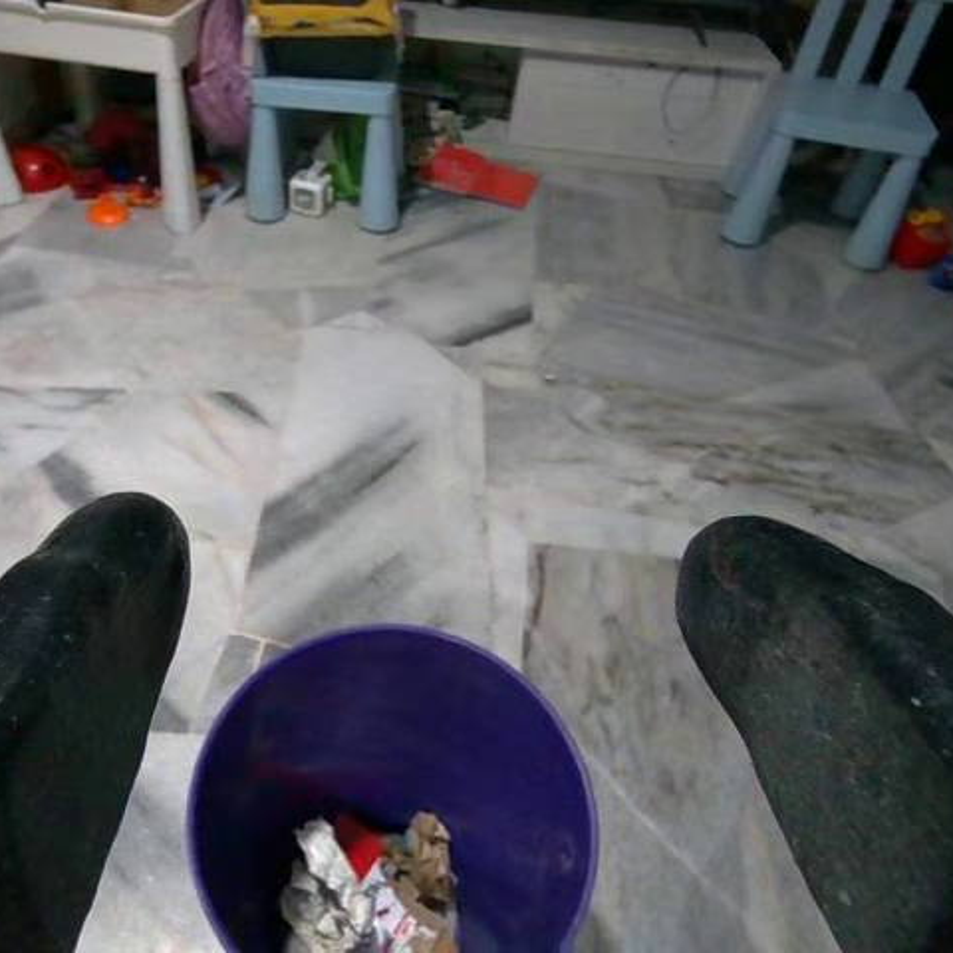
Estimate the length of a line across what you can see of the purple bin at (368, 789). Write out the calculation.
Real size ≈ 27.7 cm
Edges: (193, 789), (590, 789)
Size in the image = 590 − 193 = 397 px
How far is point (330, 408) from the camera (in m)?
1.295
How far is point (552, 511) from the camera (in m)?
1.174
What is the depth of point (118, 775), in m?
0.082
